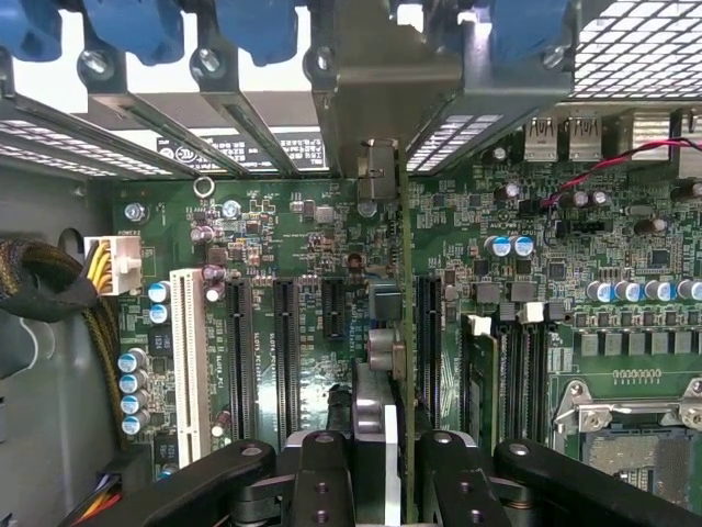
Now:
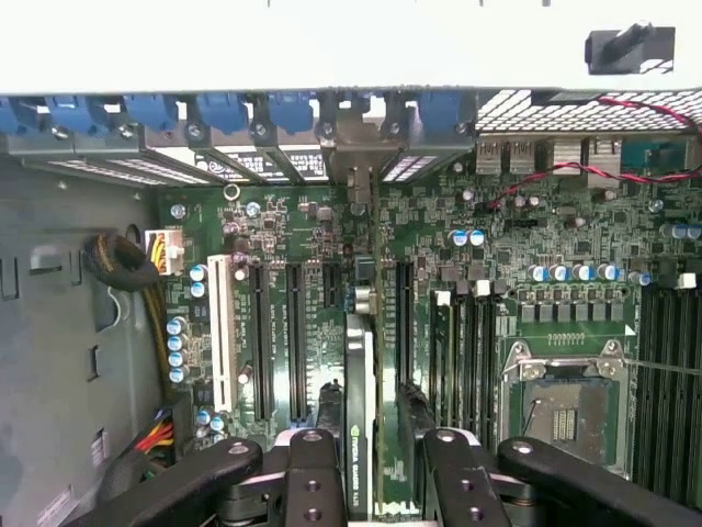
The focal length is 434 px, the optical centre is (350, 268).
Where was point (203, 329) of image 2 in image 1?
[167, 365]
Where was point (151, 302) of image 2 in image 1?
[98, 330]
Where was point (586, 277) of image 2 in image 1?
[666, 296]
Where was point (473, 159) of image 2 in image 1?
[520, 142]
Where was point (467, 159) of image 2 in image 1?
[511, 144]
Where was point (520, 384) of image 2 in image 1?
[578, 436]
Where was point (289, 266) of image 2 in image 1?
[277, 283]
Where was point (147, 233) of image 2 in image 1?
[87, 240]
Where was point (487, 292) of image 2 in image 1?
[540, 318]
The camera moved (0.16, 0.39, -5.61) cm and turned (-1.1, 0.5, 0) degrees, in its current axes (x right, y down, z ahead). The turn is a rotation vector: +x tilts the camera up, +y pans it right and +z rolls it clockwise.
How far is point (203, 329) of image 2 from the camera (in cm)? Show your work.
In image 1: (167, 365)
Lens distortion: small
With the camera's turn undone = (167, 365) rotated by (1.1, -0.5, 0) degrees = (163, 357)
Disparity in x = 163 - 203 = -40 px
Pixels from centre = 163 - 350 = -187 px
Depth = (focal length × move right - pixels from centre × move ahead) / disparity = (434 × 0.16 - (-187) × (-5.61)) / (-40) = (69.44 - 1049.07) / (-40) = -979.63 / (-40) = 24.5 cm
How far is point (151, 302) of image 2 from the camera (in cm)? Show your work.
In image 1: (98, 330)
Lens distortion: small
With the camera's turn undone = (98, 330) rotated by (1.1, -0.5, 0) degrees = (94, 322)
Disparity in x = 94 - 151 = -57 px
Pixels from centre = 94 - 350 = -256 px
Depth = (focal length × move right - pixels from centre × move ahead) / disparity = (434 × 0.16 - (-256) × (-5.61)) / (-57) = (69.44 - 1436.16) / (-57) = -1366.72 / (-57) = 24.0 cm
